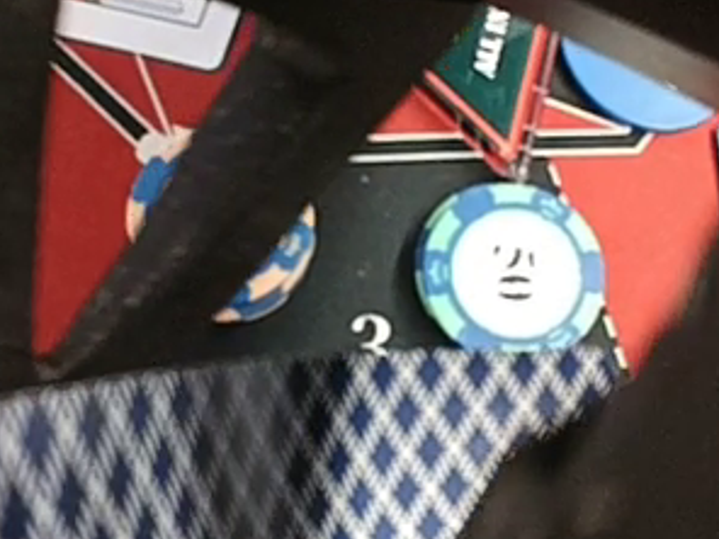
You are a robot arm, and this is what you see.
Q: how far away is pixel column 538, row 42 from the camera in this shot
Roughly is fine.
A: 194 millimeters.
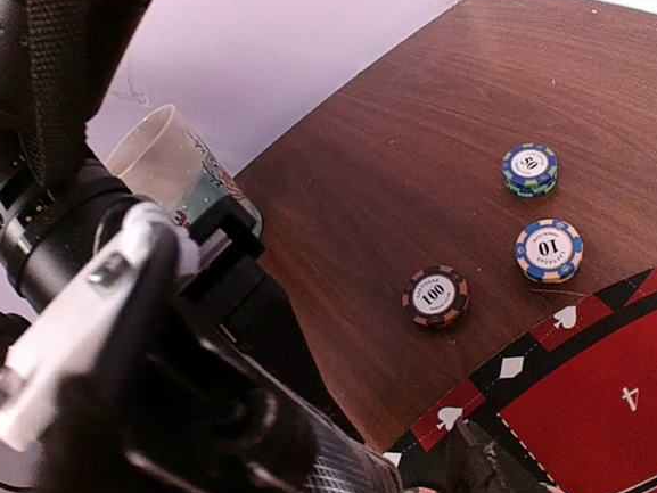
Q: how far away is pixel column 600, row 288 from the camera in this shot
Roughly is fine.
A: 181 millimeters.
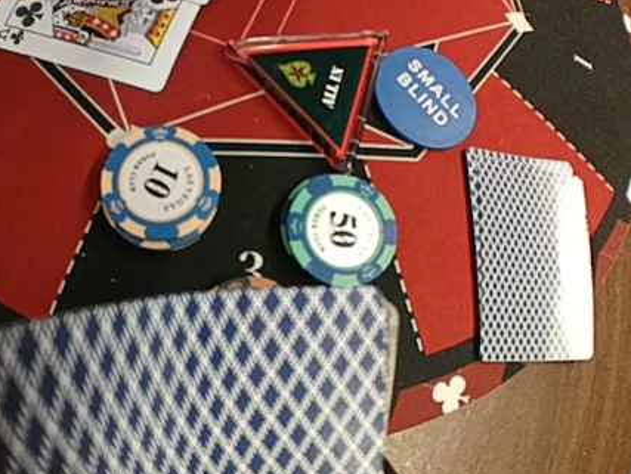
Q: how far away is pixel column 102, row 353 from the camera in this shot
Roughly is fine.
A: 44 millimeters.
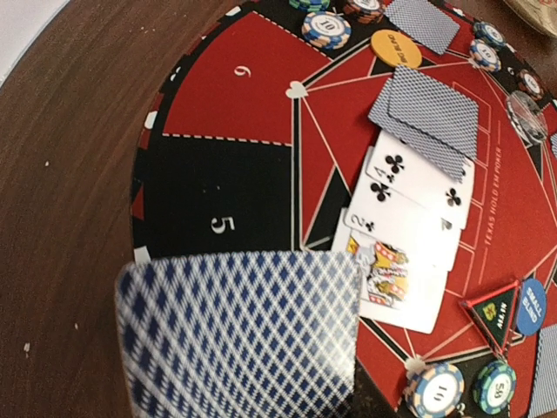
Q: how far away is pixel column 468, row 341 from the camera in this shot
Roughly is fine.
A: 171 millimeters.
